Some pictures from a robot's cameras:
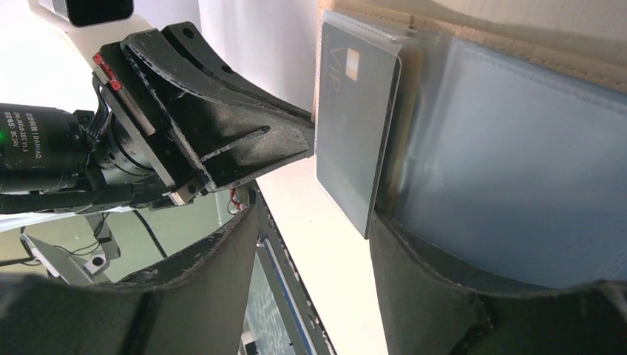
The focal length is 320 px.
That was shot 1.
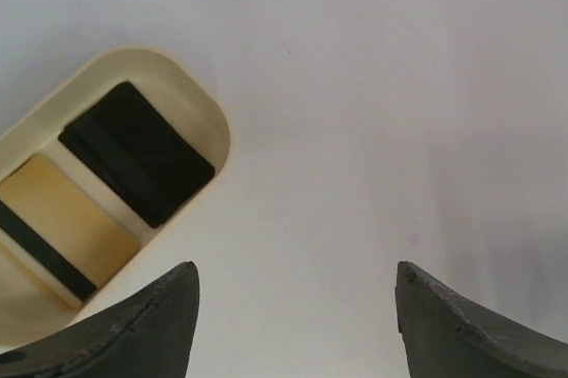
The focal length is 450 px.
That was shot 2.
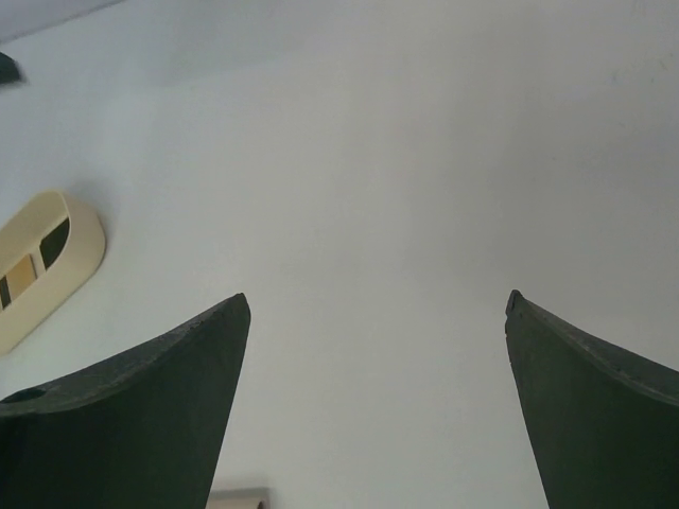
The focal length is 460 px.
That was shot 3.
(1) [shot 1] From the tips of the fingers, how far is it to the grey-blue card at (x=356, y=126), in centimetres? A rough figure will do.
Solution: 4 cm
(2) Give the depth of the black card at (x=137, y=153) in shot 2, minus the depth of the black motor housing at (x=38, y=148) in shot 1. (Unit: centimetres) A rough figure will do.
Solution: 10 cm
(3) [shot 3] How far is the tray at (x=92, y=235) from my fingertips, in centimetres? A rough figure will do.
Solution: 41 cm
